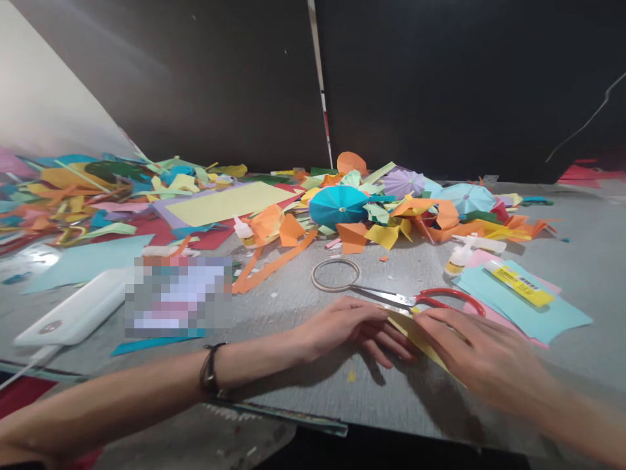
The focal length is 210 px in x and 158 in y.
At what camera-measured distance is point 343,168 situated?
2.300 ft

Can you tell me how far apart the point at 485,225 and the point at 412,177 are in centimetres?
24.8

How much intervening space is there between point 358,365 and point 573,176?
1113 millimetres

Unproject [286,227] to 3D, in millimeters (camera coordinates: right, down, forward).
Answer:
(-50, -22, 461)

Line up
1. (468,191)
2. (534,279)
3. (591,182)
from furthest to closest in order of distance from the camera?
(591,182) → (468,191) → (534,279)

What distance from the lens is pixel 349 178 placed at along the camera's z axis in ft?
1.71

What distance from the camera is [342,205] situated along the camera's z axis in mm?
450

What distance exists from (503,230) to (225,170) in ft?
3.12

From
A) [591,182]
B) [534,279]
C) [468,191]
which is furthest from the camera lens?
[591,182]

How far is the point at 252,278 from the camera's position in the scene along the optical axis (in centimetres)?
41.0

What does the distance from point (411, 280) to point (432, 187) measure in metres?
0.40

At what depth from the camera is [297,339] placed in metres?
0.23

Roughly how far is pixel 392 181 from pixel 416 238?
0.22 metres

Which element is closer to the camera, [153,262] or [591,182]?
[153,262]

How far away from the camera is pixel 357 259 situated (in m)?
0.41

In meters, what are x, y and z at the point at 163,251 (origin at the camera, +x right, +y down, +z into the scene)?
(-0.287, 0.043, 0.494)

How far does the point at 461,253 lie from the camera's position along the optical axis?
300 millimetres

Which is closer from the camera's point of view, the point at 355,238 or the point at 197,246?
the point at 355,238

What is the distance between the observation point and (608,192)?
50.6 centimetres

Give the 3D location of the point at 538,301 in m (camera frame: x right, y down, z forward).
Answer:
(0.341, 0.136, 0.260)

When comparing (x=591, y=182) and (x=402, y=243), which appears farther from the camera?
(x=591, y=182)

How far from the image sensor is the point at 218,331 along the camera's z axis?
33.2 centimetres

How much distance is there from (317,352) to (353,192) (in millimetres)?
380
